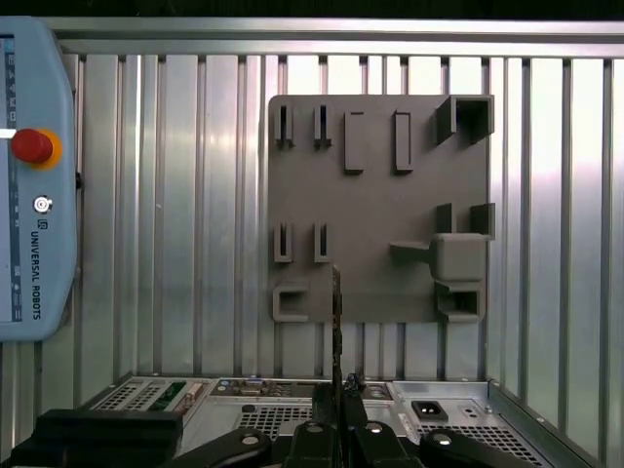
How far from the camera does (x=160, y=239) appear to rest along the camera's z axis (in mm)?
376

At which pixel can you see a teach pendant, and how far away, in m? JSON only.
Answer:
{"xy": [29, 185], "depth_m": 0.343}

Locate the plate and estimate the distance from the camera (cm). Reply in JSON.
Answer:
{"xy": [375, 205], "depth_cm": 36.7}

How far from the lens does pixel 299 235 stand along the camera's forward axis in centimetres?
36.7

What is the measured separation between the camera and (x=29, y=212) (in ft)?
1.13

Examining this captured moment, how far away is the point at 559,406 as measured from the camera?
371mm

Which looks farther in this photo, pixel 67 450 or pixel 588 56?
pixel 588 56

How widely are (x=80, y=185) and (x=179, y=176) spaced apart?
96mm

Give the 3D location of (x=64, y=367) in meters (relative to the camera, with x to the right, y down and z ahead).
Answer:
(-0.242, 0.126, 0.377)

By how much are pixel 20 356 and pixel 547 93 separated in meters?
0.58

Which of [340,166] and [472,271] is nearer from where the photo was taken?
[472,271]

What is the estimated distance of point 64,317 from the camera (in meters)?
0.36

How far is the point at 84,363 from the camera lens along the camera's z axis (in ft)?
1.24

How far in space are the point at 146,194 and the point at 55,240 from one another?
0.09 metres

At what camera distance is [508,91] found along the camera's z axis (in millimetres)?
373

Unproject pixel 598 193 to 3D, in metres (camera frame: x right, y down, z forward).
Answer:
(0.280, -0.044, 0.372)

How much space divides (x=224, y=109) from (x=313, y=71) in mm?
94

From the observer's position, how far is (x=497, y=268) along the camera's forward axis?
14.64 inches
